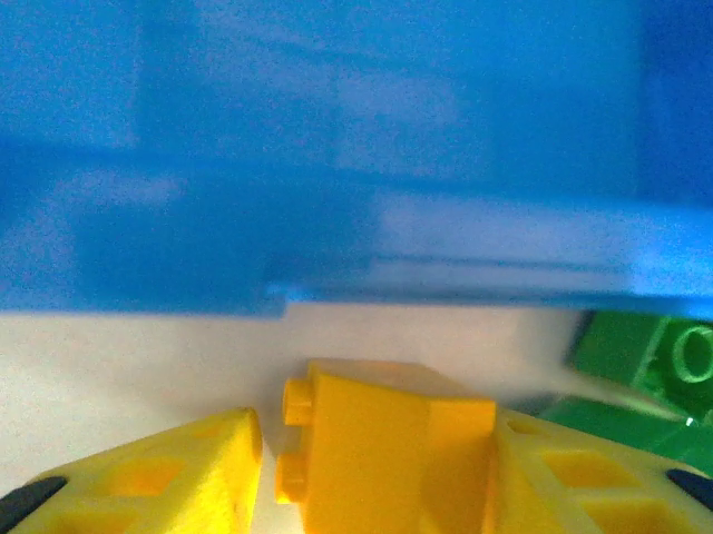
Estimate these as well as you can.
camera depth of the orange-yellow brick at pixel x=384, y=444	7.3 cm
distance from the orange-yellow brick at pixel x=384, y=444 to the green brick at pixel x=652, y=362	7.0 cm
the spot at pixel x=608, y=158 range from camera	11.5 cm
farther from camera (the green brick at pixel x=652, y=362 vs the spot at pixel x=106, y=458)	the green brick at pixel x=652, y=362
distance from the spot at pixel x=231, y=59 to the spot at pixel x=608, y=158	9.7 cm
the spot at pixel x=654, y=61 depth from viewpoint	11.6 cm
the spot at pixel x=58, y=421 depth value	8.6 cm
depth of the spot at pixel x=425, y=81	10.3 cm
